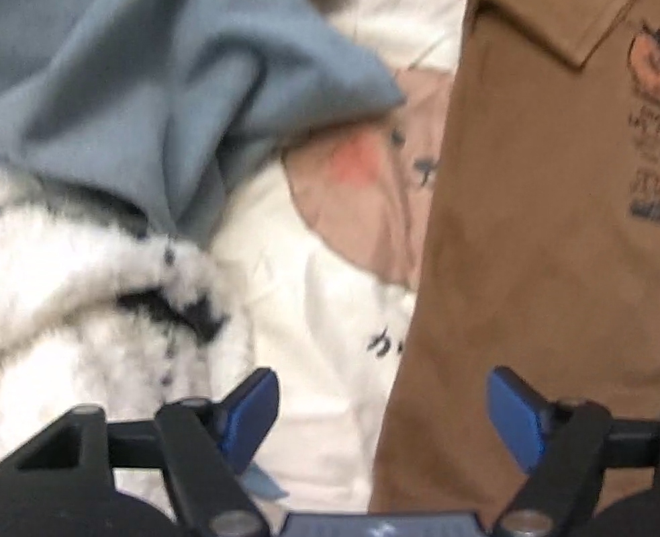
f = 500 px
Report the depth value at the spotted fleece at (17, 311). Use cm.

17.2

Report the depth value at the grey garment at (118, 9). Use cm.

22.1

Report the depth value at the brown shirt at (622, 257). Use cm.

29.8

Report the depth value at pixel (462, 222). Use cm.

30.0

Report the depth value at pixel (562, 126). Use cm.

31.7

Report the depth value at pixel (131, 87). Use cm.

24.5

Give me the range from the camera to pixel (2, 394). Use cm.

15.8

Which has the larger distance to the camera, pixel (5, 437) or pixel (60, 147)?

pixel (60, 147)

